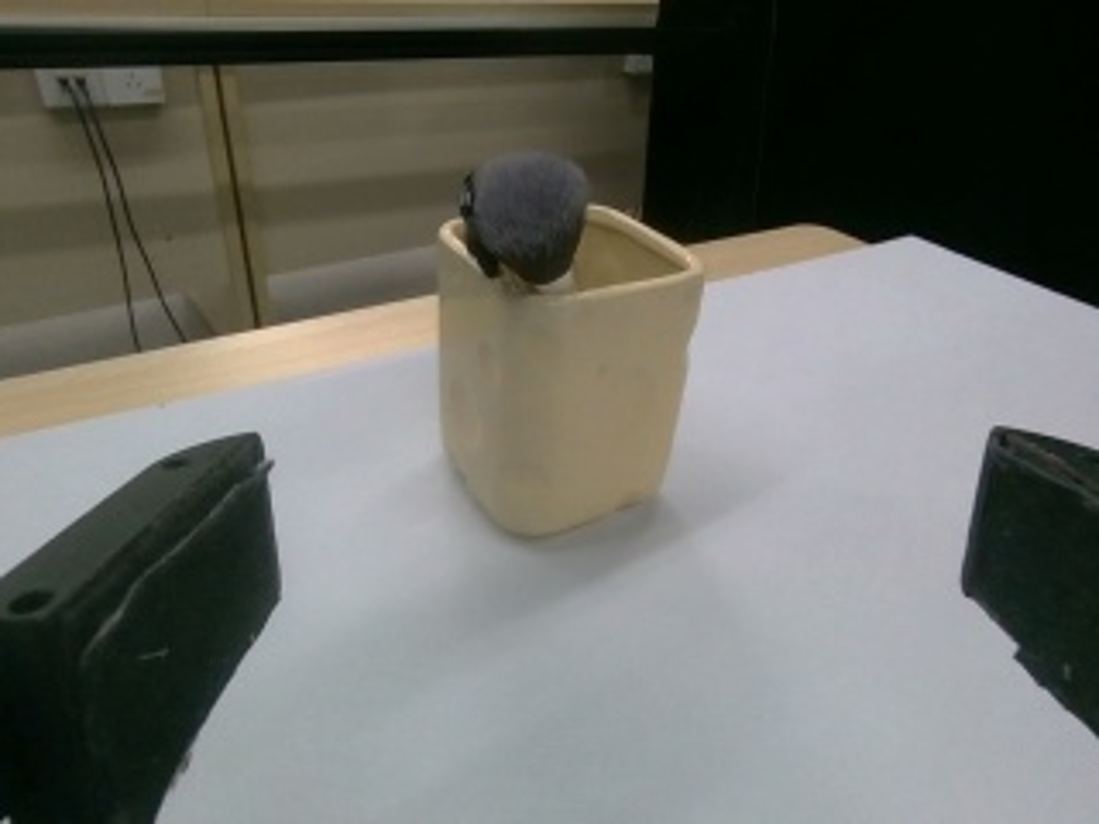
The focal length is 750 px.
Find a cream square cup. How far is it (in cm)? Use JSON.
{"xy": [564, 365], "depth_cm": 24.8}
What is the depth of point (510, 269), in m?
0.240
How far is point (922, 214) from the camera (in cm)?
115.3
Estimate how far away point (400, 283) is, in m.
1.719
